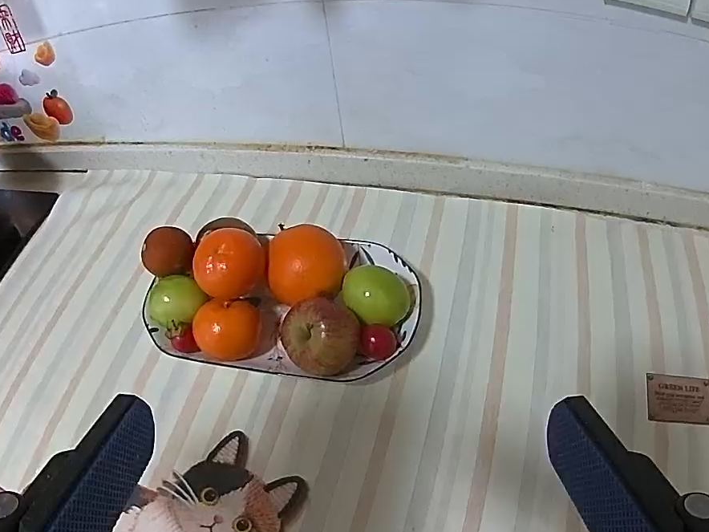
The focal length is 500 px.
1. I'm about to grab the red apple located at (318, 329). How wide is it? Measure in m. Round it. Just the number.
0.06
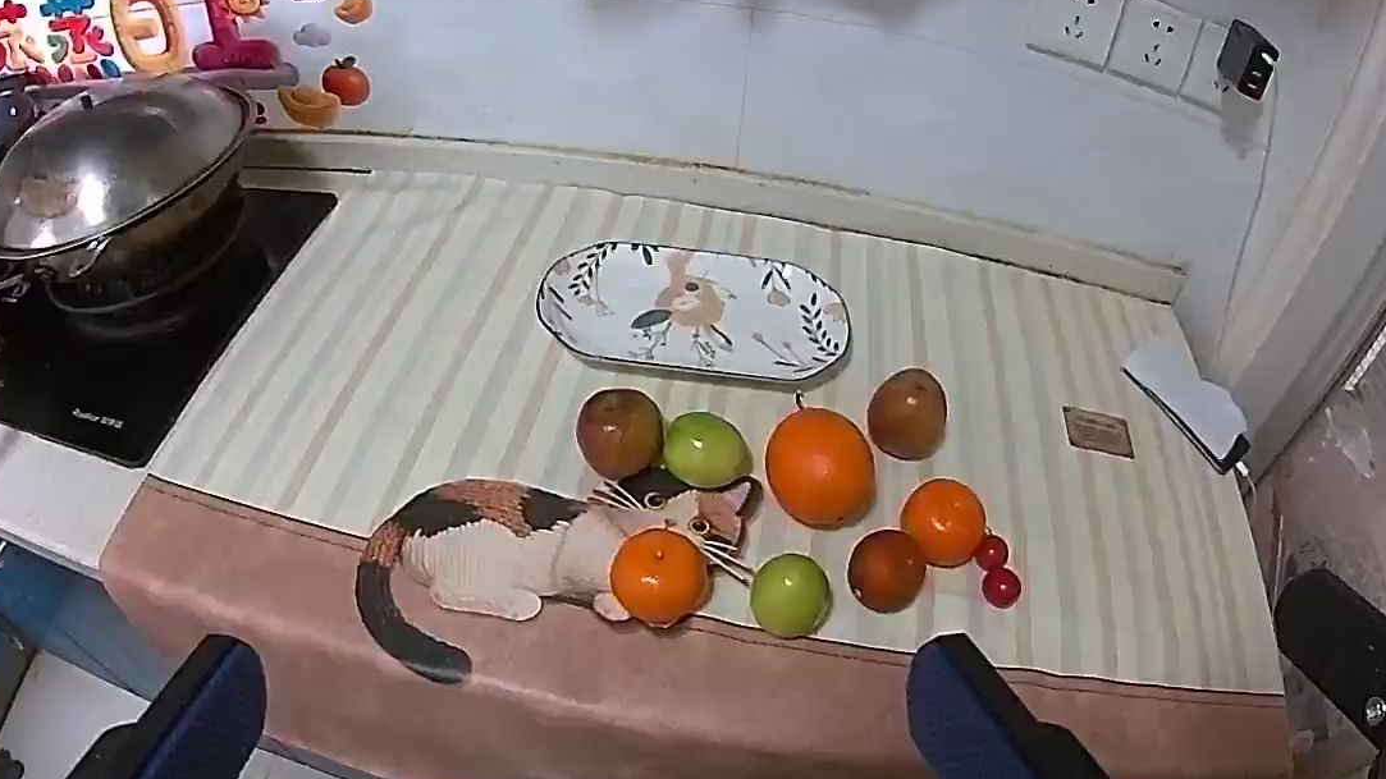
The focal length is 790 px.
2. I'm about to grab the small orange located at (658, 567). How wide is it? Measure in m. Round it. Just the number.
0.06
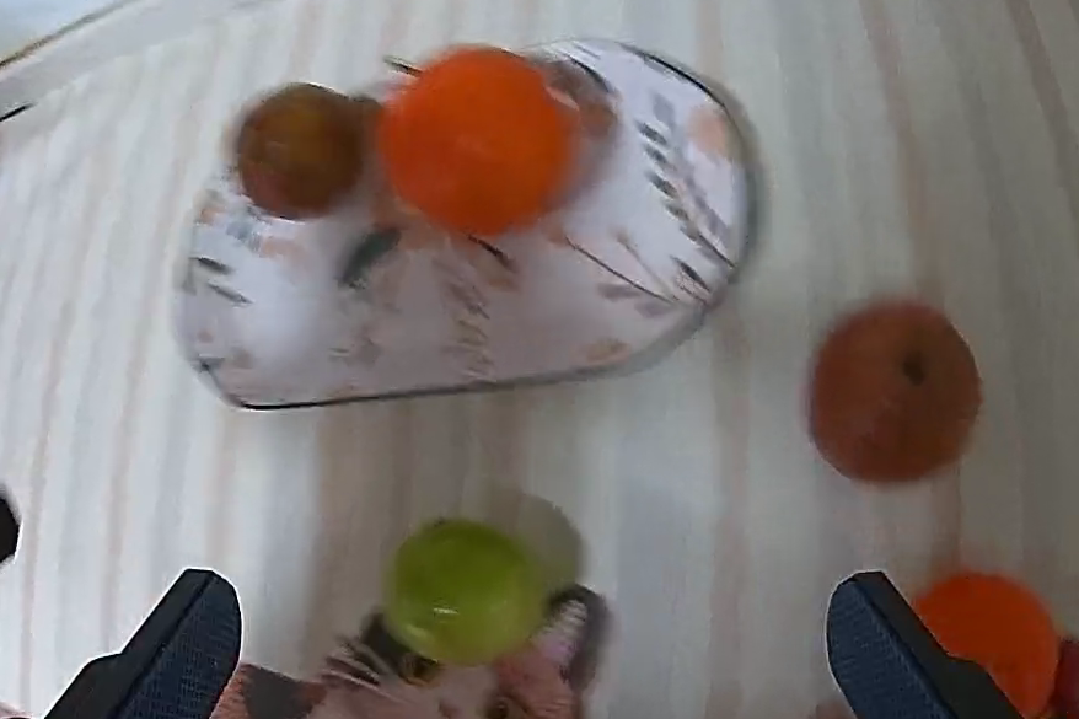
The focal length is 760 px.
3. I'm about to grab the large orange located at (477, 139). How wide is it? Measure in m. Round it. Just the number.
0.07
